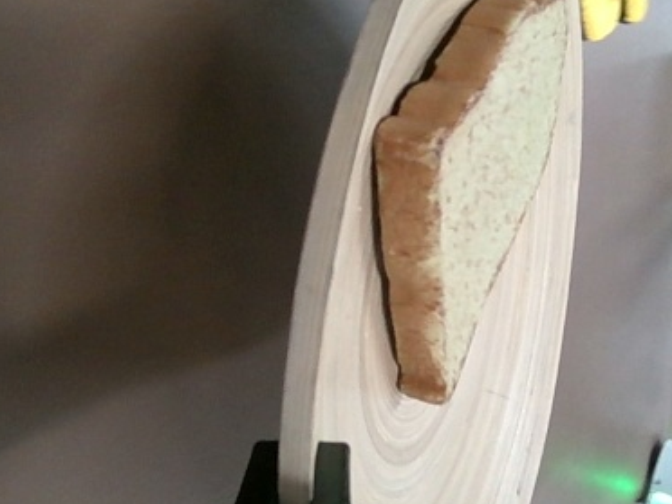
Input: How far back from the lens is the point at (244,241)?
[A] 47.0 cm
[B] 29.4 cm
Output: [B]
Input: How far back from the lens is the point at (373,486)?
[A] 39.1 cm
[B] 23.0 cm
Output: [B]
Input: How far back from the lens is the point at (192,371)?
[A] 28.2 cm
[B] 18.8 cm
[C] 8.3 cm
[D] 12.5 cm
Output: [A]
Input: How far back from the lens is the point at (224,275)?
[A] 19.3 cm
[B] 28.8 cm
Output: [B]
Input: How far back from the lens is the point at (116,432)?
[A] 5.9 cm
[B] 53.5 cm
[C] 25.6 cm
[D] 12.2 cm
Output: [C]
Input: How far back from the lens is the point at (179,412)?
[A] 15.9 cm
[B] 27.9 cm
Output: [B]
